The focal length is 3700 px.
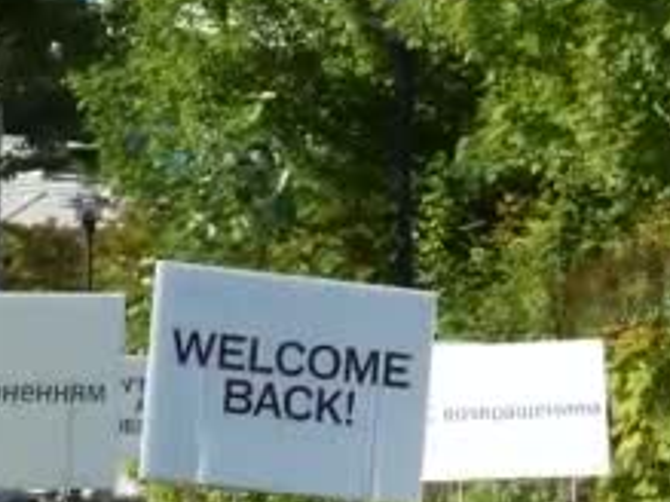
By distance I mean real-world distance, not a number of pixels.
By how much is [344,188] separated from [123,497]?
207 inches

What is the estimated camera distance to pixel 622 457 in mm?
38027

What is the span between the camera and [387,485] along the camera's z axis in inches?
592

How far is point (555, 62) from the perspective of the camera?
133 feet

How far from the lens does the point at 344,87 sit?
50.4m

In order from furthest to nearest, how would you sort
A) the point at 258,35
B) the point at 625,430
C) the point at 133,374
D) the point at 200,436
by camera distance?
the point at 258,35, the point at 625,430, the point at 133,374, the point at 200,436

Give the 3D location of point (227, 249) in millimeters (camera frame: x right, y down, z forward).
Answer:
(-1419, -20, 49044)

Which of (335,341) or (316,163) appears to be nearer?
(335,341)

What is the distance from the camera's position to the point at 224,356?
14.9 m

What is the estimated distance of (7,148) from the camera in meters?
50.3

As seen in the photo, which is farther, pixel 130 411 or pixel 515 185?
pixel 515 185

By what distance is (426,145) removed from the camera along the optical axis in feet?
167

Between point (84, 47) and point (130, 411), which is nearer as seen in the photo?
point (130, 411)

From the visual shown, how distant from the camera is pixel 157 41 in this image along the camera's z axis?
50007mm

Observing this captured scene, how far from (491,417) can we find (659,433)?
15898mm

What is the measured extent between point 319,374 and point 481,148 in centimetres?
3007

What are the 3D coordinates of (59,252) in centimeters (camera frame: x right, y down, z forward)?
(-554, 3, 7437)

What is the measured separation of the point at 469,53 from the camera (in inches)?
1624

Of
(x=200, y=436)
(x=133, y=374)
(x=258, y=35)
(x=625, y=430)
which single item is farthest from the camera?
(x=258, y=35)

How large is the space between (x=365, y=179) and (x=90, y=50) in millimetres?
8065

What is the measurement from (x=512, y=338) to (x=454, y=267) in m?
5.38

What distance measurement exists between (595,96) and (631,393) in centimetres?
327

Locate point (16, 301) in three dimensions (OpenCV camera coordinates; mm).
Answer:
(-1538, 244, 17867)
